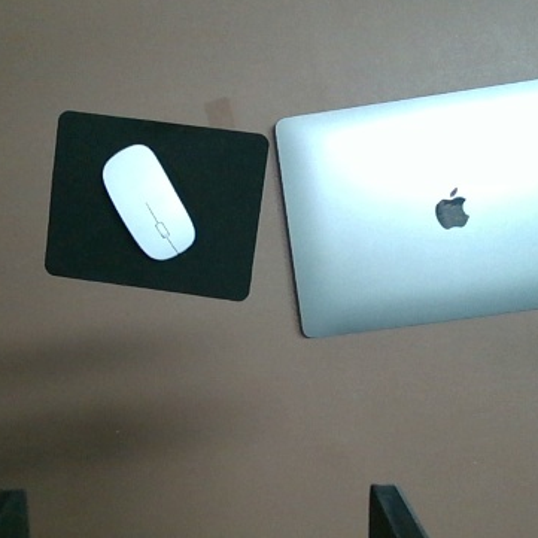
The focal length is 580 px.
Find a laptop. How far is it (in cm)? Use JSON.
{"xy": [461, 204], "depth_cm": 53.7}
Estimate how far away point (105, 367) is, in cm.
58.6
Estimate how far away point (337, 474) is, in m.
0.582
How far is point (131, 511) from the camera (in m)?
0.602
